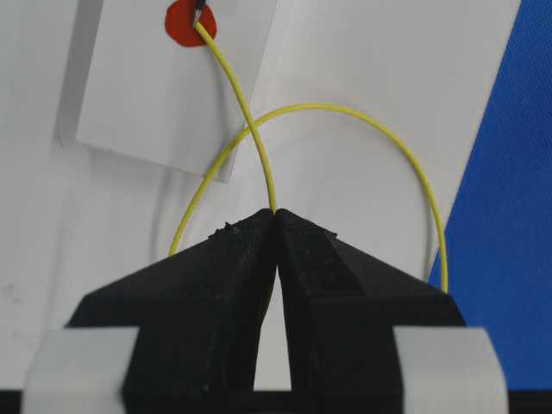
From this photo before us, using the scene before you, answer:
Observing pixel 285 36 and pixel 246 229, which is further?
pixel 285 36

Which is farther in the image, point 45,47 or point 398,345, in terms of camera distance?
point 45,47

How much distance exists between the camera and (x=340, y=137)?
0.673 feet

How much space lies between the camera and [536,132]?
0.221 metres

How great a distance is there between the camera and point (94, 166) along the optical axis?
0.658 feet

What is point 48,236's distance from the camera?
0.205 metres

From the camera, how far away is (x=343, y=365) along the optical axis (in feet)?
0.217

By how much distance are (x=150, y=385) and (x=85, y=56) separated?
0.156m

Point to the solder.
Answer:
[246,108]

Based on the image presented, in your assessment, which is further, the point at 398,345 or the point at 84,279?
the point at 84,279

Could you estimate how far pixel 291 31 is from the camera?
0.196 meters

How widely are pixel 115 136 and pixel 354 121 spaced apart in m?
0.086

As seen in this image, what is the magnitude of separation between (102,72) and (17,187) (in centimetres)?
5.6

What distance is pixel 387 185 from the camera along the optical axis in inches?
8.29

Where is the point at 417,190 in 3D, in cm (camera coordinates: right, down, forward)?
(5.9, -0.5, 21.2)

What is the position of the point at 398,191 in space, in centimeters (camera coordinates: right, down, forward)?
(5.1, -0.5, 21.1)

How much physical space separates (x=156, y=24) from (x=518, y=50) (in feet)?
0.455

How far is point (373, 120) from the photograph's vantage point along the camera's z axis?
19.8 cm
